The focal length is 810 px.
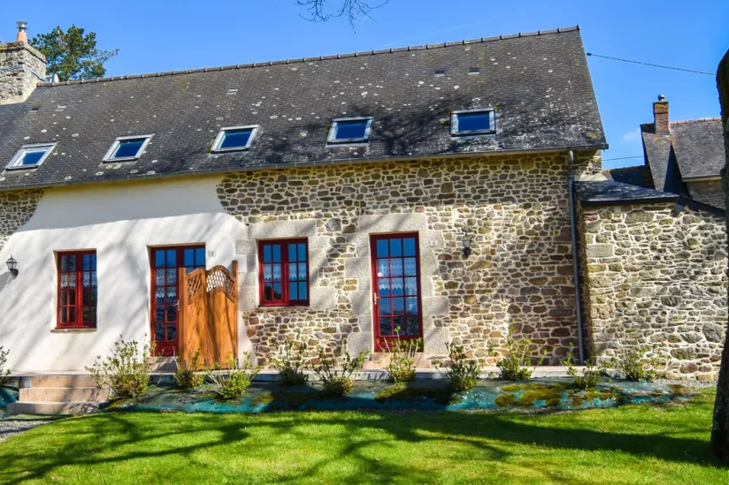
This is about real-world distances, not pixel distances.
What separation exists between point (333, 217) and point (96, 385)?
4324 millimetres

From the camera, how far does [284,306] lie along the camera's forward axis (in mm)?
12587

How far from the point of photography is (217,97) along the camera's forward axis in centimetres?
1497

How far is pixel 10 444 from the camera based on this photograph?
25.5 feet

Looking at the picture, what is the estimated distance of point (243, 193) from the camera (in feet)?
41.8

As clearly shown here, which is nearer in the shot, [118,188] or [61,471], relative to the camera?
[61,471]

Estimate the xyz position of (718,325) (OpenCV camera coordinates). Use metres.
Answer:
(4.55, 1.07, 11.36)

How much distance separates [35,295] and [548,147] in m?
8.45

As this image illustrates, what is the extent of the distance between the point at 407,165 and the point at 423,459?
6517 millimetres

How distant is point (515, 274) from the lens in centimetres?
1219

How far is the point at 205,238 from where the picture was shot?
1275 cm

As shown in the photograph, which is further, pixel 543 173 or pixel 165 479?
pixel 543 173

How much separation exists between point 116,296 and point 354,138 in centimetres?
464

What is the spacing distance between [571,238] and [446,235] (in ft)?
5.72

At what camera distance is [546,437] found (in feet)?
24.5

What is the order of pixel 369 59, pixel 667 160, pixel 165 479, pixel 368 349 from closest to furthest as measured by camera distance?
1. pixel 165 479
2. pixel 368 349
3. pixel 369 59
4. pixel 667 160

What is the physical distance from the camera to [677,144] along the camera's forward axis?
21.6 meters

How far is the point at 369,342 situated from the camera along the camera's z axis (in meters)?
12.3

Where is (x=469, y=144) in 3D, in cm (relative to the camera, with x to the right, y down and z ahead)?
(153, -148, 1241)

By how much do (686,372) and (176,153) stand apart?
8209mm

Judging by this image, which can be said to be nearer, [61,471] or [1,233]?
[61,471]

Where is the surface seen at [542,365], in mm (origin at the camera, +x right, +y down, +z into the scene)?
(2451, 1715, 11908)

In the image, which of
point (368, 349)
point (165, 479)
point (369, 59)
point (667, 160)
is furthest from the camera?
point (667, 160)
